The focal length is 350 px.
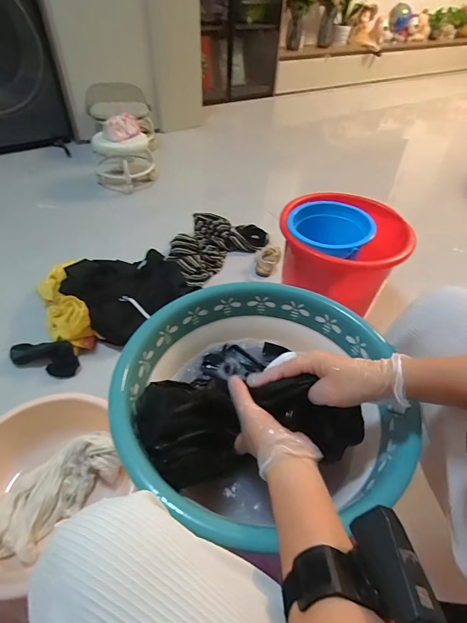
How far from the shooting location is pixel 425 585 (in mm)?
228

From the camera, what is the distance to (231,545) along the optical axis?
31.4 cm

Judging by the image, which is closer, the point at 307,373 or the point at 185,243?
the point at 307,373

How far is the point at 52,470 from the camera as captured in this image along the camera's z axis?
26.29 inches

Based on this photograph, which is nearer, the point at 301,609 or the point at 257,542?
the point at 301,609

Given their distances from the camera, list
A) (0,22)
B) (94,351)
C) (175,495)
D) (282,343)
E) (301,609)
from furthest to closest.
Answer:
1. (0,22)
2. (94,351)
3. (282,343)
4. (175,495)
5. (301,609)

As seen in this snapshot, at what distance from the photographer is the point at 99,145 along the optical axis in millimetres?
1479

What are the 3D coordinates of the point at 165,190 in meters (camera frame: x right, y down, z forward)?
(-0.345, -0.612, 1.758)

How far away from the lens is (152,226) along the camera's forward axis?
1.871 meters

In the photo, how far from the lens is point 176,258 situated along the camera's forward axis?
1186 millimetres

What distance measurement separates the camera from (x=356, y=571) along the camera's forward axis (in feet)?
0.804

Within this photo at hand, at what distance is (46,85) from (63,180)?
578mm

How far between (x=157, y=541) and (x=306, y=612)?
0.115 metres

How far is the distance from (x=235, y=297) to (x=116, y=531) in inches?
14.71

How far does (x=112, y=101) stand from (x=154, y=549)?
2032 mm

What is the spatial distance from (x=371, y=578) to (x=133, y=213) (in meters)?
1.809

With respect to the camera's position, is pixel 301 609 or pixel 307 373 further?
pixel 307 373

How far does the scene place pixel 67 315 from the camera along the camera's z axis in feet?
3.042

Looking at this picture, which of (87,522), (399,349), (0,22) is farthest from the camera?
(0,22)

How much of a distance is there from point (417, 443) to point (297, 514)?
171 millimetres

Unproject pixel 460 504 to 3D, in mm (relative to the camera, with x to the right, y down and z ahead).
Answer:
(254, 216, 389)

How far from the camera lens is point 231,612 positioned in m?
0.242

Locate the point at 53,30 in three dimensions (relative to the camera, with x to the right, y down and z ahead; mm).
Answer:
(-819, -1279, 1585)
